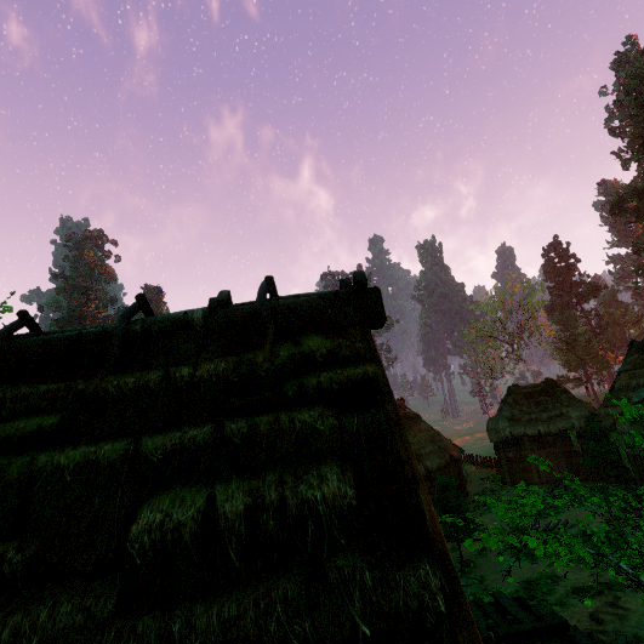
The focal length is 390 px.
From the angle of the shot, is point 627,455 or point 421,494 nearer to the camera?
point 421,494

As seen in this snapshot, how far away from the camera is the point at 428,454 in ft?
86.4

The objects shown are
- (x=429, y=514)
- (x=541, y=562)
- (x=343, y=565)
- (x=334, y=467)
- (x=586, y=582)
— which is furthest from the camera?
(x=541, y=562)

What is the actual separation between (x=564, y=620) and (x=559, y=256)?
6315 cm

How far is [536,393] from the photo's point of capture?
85.8 feet

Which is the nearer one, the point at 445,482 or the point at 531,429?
the point at 445,482

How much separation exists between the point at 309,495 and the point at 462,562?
54.5 feet

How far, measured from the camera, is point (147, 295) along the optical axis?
72740 millimetres

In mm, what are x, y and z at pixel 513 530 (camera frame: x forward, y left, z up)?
(4799, -2447, -2651)

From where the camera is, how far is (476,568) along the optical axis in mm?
15708

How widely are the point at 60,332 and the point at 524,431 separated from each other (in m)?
26.6

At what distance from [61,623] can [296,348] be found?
294cm

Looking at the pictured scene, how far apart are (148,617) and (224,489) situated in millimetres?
869

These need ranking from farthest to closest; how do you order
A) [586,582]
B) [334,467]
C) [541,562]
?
[541,562]
[586,582]
[334,467]

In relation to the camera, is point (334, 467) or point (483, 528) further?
point (483, 528)

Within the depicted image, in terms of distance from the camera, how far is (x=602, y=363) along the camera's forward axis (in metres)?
48.6

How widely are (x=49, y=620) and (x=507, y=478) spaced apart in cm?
2834

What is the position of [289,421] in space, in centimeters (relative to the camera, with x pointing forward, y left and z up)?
(360, 29, -91)

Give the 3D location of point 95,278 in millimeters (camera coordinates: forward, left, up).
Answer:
(74007, 41264, 8054)

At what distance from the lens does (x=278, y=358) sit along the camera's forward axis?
453 centimetres

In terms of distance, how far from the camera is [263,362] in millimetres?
4490

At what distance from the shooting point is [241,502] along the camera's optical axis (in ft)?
9.74

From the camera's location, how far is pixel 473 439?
53.4 meters
